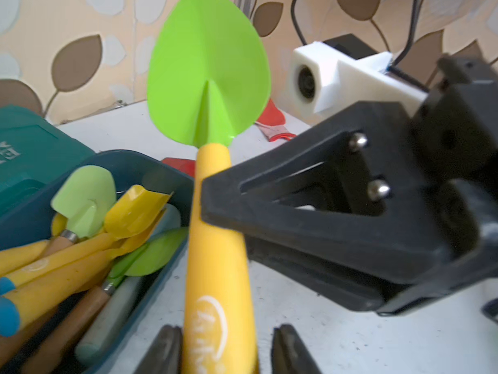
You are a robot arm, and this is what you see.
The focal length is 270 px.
Operator: Does pushing the gripper 0.2 m ahead make its fingertips overshoot the shovel located at (209, 73)?
Robot: yep
Operator: To keep away from the shovel located at (209, 73), should the gripper head left or head right?
Robot: right
Operator: Which vertical direction in the image should the gripper move in to line up with the shovel located at (209, 73)?
Robot: up
